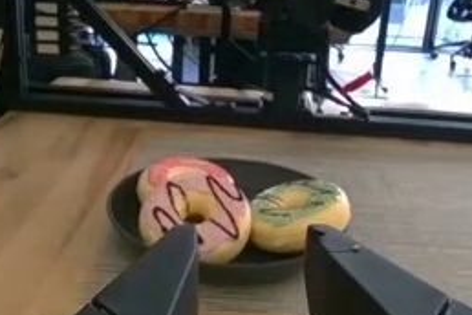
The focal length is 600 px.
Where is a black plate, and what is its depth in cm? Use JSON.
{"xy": [255, 268], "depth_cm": 41.6}
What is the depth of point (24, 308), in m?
0.392
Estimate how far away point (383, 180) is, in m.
0.623
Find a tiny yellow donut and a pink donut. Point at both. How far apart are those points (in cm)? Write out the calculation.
Tiny yellow donut: pixel (300, 204), depth ≈ 46.5 cm
Pink donut: pixel (198, 198), depth ≈ 46.2 cm
Difference in the image plane ≈ 8.0 cm
Depth difference = 46.5 − 46.2 = 0.3 cm
Total distance = √(difference in the image plane² + depth difference²) = √(8.0² + 0.3²) = 8.0 cm
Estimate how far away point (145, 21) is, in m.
1.686
